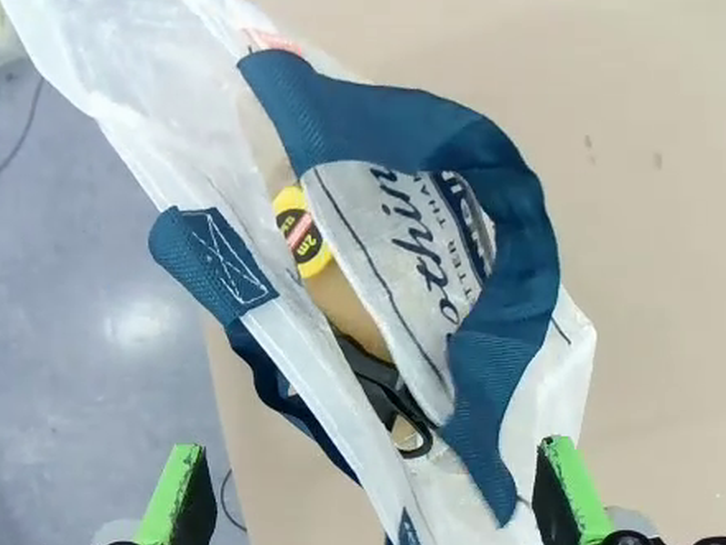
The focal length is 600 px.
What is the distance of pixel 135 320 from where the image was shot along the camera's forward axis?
1.39 meters

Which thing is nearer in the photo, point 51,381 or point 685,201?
point 685,201

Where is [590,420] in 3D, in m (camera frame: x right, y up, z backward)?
(0.181, -0.117, -0.441)

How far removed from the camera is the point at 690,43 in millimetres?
415

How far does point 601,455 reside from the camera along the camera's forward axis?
44.2cm

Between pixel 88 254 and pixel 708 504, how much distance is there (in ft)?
4.59

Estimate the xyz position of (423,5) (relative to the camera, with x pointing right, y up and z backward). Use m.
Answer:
(0.045, 0.207, -0.431)

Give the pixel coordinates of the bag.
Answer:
(407, 239)

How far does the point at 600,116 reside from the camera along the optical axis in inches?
16.77

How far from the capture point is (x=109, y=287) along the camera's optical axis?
1390 millimetres

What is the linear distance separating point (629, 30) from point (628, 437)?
33.0 centimetres

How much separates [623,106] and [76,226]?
1.33 m

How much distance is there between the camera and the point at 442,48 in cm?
43.2

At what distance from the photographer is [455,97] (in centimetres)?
43.4

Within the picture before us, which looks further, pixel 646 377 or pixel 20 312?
pixel 20 312

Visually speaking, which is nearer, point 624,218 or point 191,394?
point 624,218

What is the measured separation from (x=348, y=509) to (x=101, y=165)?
1.20 metres

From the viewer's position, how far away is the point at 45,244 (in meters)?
1.40

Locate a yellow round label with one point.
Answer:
(300, 229)
